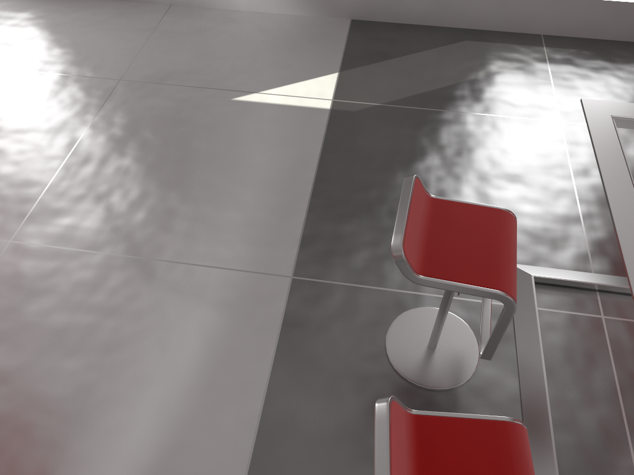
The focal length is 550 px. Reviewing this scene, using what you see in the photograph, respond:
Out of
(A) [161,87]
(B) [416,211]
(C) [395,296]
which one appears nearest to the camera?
(B) [416,211]

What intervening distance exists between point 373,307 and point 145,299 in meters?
1.09

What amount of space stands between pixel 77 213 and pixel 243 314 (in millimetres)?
1169

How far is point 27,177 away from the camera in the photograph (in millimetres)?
3194

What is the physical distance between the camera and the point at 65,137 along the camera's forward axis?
11.3ft

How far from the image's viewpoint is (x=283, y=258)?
2807 mm

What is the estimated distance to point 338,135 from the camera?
3.46 meters

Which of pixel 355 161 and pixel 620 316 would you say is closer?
pixel 620 316

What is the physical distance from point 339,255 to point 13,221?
177 cm

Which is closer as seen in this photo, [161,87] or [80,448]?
[80,448]

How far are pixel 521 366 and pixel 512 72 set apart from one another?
7.76 feet

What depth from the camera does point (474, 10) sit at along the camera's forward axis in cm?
420

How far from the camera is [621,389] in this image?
2.35 m

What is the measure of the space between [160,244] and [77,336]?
613 mm

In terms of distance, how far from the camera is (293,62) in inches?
157

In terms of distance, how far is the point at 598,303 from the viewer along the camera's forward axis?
264cm

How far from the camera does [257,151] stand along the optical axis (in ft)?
11.0

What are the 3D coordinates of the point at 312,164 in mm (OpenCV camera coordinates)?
(-24, -434, 3274)

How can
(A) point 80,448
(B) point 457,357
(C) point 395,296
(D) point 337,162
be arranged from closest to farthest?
(A) point 80,448
(B) point 457,357
(C) point 395,296
(D) point 337,162

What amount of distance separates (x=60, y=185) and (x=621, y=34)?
13.5 ft

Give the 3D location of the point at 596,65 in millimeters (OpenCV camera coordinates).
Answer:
(2027, -1246, 3980)

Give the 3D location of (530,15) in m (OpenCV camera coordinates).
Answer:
(1.62, -1.69, 4.17)
